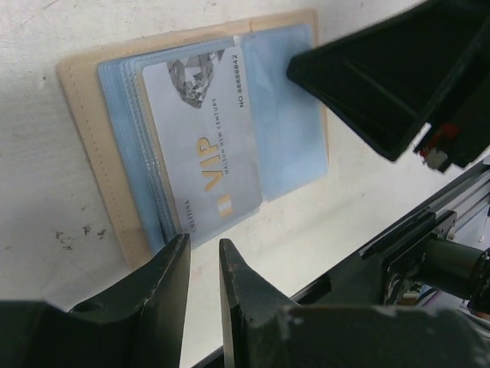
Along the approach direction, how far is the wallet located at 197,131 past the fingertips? The wallet located at 197,131: 5.0 cm.
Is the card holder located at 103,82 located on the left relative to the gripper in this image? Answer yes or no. yes
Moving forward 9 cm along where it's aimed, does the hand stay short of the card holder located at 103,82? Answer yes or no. no
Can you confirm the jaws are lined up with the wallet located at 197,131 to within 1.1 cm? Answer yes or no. no
